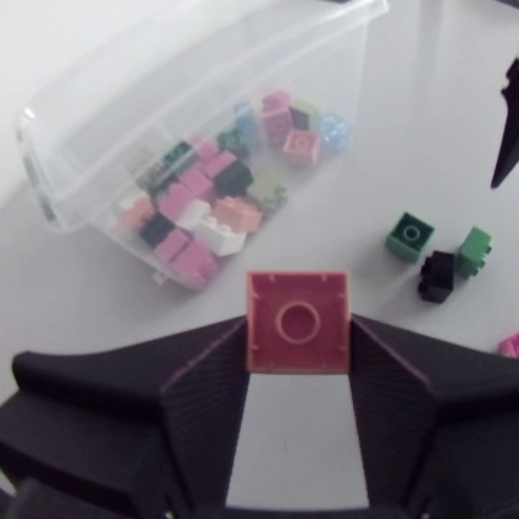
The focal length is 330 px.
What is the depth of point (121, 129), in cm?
27.4
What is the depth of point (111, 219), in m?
0.15
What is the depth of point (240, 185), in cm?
23.5
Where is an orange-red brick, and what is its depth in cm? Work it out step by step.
Location: (299, 320)
Opposite edges: (298, 273), (298, 374)
Size in pixels = 374 - 273 = 101 px
Actual size ~ 3.2 cm
Distance = focal length * actual size / size in pixels = 330 * 3.2 / 101 = 10.5 cm
